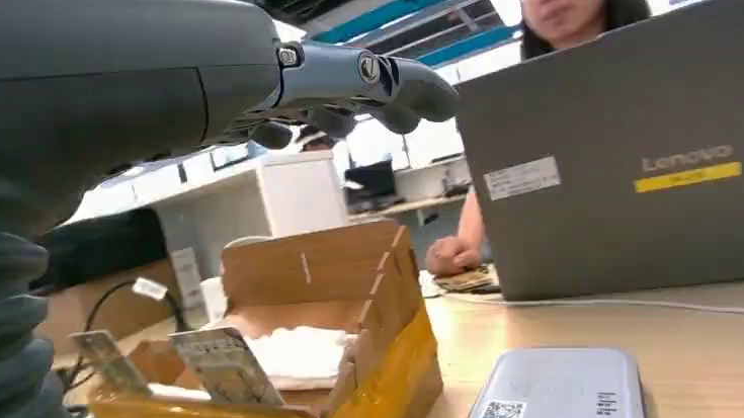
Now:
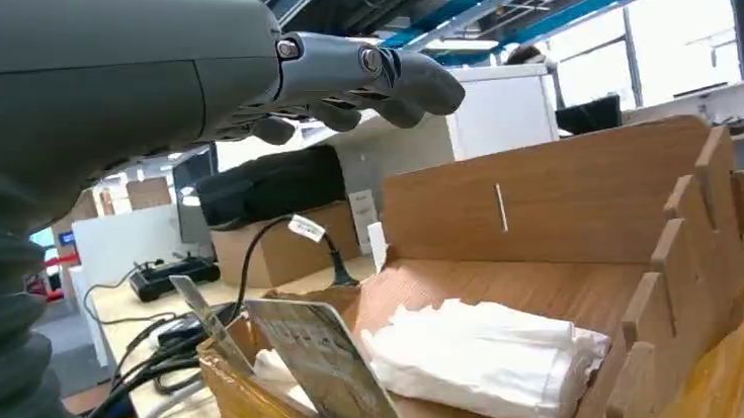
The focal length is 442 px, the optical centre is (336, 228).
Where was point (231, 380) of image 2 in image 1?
[132, 403]
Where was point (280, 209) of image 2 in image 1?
[102, 270]
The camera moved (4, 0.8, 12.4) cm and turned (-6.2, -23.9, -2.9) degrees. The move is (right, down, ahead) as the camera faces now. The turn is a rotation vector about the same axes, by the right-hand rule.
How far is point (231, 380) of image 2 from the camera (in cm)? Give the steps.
Same point in image 1: (132, 403)
Lens distortion: small
Without the rotation = (132, 403) rotated by (6.2, 23.9, 2.9) degrees = (326, 331)
Parallax in x = 326 - 231 = 95 px
Pixels from centre = 326 - 336 = -10 px
Depth = (focal length × move right - pixels from centre × move ahead) / parallax = (442 × 4 - (-10) × 12.4) / 95 = (1768 - (-124)) / 95 = 1892 / 95 = 19.9 cm
